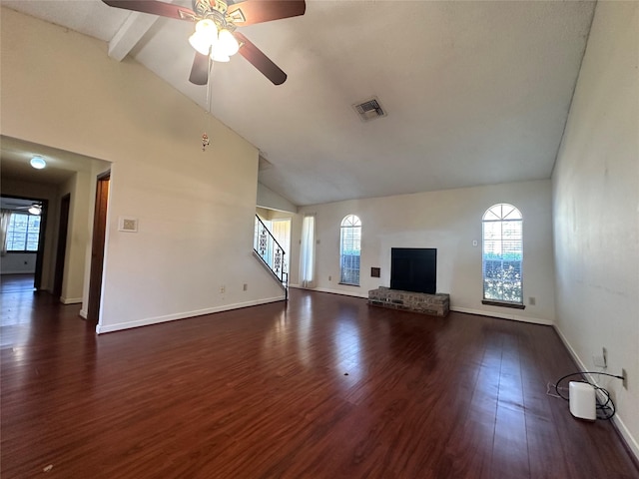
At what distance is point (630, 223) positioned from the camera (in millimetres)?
1576

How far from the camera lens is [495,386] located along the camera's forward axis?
7.79 feet

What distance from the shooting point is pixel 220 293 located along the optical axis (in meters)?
4.87

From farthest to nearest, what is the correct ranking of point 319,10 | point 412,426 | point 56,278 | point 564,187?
point 56,278 → point 564,187 → point 319,10 → point 412,426

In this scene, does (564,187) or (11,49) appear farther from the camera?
(564,187)

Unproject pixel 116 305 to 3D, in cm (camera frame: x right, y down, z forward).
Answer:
(-281, 92, 358)

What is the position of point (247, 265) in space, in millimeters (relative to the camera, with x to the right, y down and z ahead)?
(-1505, 550, 5383)

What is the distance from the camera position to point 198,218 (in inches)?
177

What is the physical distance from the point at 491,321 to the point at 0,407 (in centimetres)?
622

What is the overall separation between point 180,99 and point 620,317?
18.9 ft

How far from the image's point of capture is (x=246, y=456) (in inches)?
57.9

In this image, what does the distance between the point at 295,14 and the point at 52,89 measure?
3164mm

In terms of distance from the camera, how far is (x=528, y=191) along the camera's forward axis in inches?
197

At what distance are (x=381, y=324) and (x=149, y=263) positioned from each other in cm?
380

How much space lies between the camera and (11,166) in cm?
494

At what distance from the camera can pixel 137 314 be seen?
3.78 metres

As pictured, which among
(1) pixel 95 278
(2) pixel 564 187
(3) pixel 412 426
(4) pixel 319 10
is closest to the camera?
(3) pixel 412 426

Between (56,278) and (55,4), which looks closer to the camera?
(55,4)

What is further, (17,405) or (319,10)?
(319,10)

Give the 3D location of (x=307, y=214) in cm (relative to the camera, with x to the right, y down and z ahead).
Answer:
(-40, -82, 838)

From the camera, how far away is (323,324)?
13.9ft

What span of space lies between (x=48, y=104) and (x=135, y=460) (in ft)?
12.8

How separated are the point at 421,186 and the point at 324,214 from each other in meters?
3.05
